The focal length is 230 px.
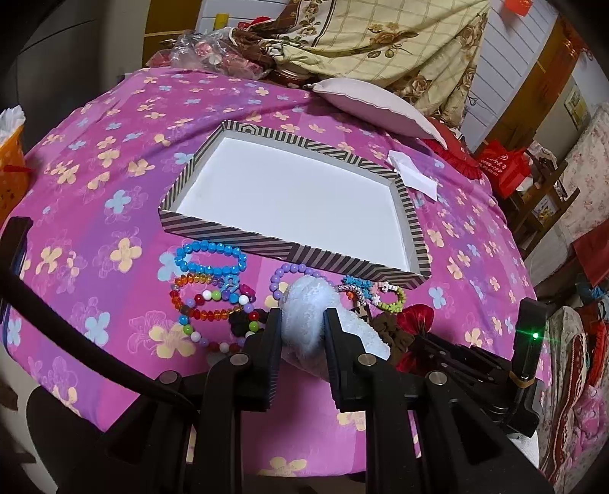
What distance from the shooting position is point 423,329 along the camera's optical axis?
0.24 metres

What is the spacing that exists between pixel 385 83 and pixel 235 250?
3.142 ft

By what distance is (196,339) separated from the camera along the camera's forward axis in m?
0.18

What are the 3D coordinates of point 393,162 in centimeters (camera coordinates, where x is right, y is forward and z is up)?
(19.9, 47.1, 20.9)

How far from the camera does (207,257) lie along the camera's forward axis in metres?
0.24

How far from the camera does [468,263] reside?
39.2 cm

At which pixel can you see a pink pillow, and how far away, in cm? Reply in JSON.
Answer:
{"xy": [373, 106], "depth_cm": 49.2}

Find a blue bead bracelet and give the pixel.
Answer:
(209,258)

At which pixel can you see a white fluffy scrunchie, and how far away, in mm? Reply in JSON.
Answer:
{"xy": [308, 304], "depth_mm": 118}

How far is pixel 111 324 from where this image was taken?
160mm

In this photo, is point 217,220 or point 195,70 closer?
point 217,220

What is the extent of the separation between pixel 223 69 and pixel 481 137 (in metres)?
1.47

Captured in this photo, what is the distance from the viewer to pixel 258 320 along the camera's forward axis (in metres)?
0.20

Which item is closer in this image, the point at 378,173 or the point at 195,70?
the point at 378,173

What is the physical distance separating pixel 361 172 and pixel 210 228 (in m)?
0.30

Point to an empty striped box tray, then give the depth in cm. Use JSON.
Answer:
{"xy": [289, 251], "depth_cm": 24.1}

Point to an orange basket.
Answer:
[11, 171]

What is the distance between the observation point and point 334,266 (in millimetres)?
259

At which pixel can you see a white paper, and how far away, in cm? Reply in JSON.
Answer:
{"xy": [415, 175], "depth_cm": 46.8}

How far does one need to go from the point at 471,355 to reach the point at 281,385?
202 mm

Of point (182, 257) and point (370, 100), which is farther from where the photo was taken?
point (370, 100)

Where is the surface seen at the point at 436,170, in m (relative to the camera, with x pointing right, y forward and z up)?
(0.382, 0.571, 0.246)

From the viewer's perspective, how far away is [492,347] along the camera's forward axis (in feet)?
0.94
